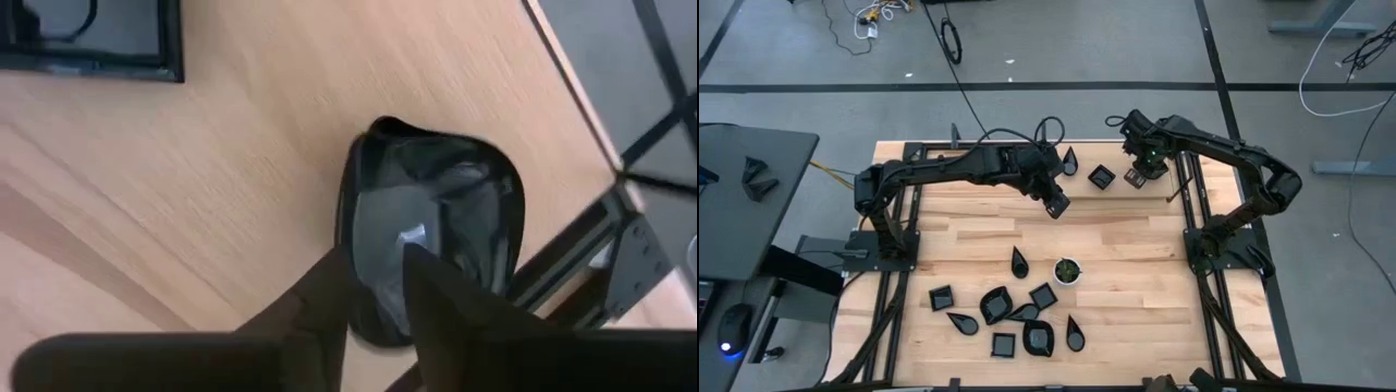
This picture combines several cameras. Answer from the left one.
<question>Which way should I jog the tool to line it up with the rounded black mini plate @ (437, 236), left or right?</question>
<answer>Right.</answer>
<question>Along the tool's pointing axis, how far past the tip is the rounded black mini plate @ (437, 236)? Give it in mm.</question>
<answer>Roughly 33 mm.</answer>
